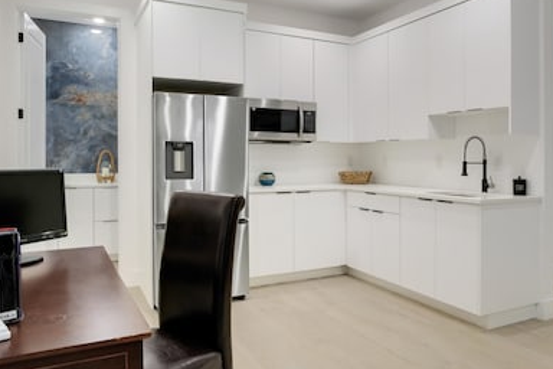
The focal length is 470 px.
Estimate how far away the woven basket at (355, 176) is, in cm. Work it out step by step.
Endpoints: (338, 176), (372, 176)
True span ≈ 37.7 cm
Apparent span = 372 - 338 = 34 px
Depth = focal length · true span / apparent span = 470 · 37.7 / 34 = 521.1 cm
